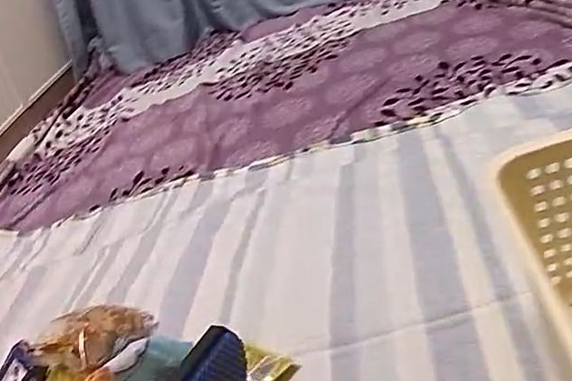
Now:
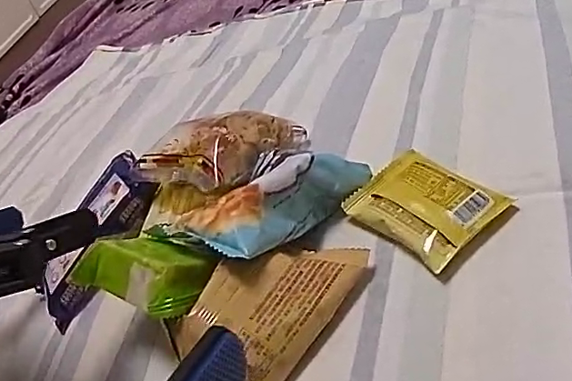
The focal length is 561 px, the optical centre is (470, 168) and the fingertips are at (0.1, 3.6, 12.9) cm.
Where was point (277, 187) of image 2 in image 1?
[122, 368]
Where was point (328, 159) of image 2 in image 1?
[160, 341]
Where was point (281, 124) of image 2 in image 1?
[132, 312]
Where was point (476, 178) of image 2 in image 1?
[268, 346]
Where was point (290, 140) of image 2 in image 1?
[141, 325]
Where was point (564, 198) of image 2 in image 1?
[331, 355]
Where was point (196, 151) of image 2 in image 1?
[68, 341]
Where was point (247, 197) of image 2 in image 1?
[102, 376]
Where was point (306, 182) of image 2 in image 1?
[145, 361]
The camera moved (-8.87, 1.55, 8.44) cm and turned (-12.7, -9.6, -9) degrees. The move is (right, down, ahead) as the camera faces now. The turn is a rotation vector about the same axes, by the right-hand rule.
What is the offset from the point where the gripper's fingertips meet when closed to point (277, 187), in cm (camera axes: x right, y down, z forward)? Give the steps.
Match in image 1: (122, 368)
Lens distortion: too large to triangulate
Estimated depth ≈ 26.1 cm
Right of the camera ≈ -9.4 cm
Down from the camera ≈ 0.9 cm
From the fingertips = (right, down, depth) - fingertips = (-9.4, 0.9, 26.1) - (0.1, 3.6, 12.9) = (-9.5, -2.7, 13.2) cm
Is that point where the fingertips would close? no
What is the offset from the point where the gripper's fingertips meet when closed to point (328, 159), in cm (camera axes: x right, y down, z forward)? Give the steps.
Match in image 1: (160, 341)
Lens distortion: too large to triangulate
Estimated depth ≈ 29.3 cm
Right of the camera ≈ -7.6 cm
Down from the camera ≈ -0.5 cm
From the fingertips = (right, down, depth) - fingertips = (-7.6, -0.5, 29.3) - (0.1, 3.6, 12.9) = (-7.7, -4.1, 16.4) cm
Is that point where the fingertips would close? no
